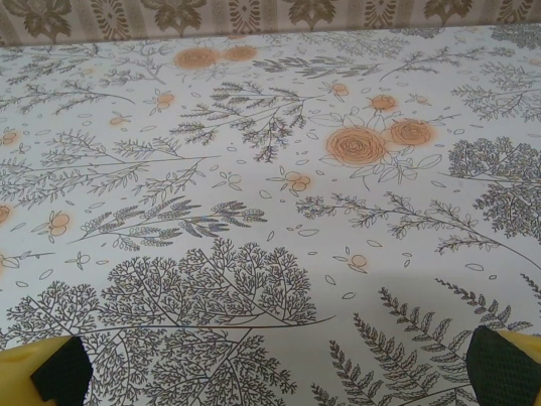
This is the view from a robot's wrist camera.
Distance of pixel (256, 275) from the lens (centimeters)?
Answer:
Maybe 20.4 cm.
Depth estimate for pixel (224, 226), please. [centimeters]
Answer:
Its depth is about 22.7 cm.
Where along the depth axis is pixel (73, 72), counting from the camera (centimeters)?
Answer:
Close to 35.2 cm.
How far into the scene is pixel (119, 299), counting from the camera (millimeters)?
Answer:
The camera is 199 mm from pixel (119, 299).
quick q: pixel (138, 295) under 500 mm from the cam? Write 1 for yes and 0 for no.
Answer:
1
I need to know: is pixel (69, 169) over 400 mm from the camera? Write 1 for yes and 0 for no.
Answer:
0
